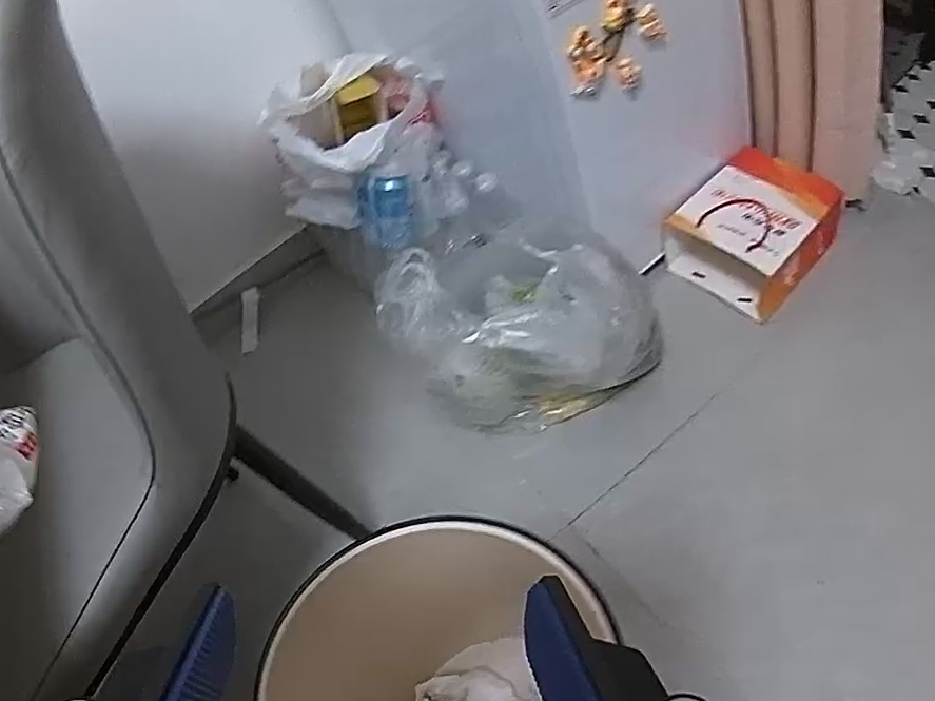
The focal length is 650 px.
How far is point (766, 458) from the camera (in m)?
0.766
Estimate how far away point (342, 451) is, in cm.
104.5
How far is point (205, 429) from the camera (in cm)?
56.8
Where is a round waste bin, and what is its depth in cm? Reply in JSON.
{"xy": [408, 597], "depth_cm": 49.8}
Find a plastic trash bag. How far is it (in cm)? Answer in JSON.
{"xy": [531, 322], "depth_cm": 79.2}
